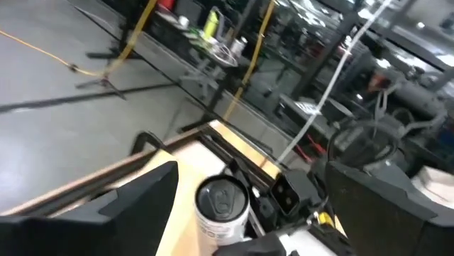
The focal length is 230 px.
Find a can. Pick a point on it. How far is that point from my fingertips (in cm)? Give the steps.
Where the fingertips would meet: pixel (250, 170), depth ~ 11.0 cm
Can: pixel (223, 207), depth ~ 22.8 cm
Ahead = object depth - fingertip depth = 22.8 - 11.0 = 11.8 cm
Right of the fingertips ~ -1.6 cm
Down from the fingertips ~ 5.7 cm
Distance = sqrt(ahead**2 + right**2 + down**2) = sqrt(11.8**2 + (-1.6)**2 + 5.7**2) = 13.2 cm
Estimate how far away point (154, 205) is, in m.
0.081
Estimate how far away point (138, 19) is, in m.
2.261
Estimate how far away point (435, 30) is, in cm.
235.8
